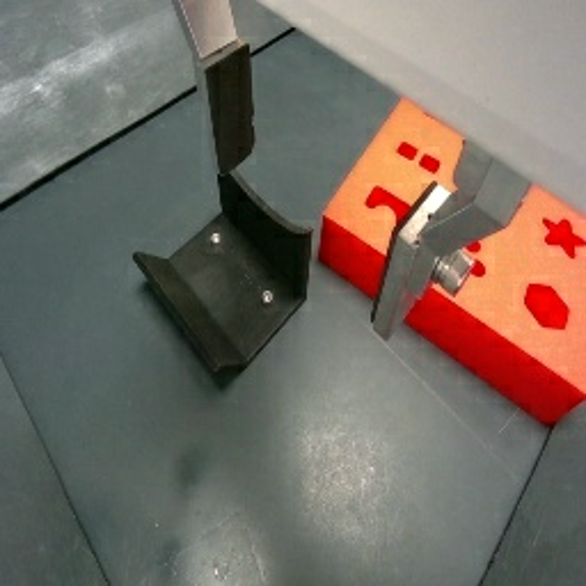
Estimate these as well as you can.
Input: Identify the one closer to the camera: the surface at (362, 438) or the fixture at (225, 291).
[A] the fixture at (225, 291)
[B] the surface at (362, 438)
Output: B
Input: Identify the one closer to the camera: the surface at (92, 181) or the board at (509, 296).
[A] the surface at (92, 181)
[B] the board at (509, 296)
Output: B
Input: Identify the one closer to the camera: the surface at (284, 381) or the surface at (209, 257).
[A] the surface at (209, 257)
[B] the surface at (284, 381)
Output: B
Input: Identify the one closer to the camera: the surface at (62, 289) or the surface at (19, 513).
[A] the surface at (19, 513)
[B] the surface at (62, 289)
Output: A
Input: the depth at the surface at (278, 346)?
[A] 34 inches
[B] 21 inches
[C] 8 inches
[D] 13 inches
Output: D
